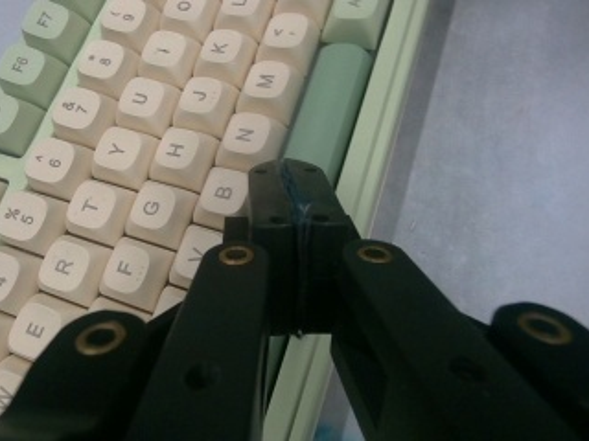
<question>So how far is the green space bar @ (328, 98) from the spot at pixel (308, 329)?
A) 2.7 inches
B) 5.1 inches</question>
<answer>A)</answer>
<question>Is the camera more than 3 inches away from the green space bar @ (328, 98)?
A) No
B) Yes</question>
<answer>B)</answer>
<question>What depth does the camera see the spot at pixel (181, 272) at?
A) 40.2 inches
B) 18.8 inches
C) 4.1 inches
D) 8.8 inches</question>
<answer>C)</answer>
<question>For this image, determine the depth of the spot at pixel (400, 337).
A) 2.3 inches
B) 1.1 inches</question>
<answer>A)</answer>
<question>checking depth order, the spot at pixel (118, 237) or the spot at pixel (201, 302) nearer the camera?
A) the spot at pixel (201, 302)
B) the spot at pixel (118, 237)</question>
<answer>A)</answer>
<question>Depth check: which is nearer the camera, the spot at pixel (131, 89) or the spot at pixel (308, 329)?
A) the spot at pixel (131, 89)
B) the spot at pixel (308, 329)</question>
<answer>B)</answer>
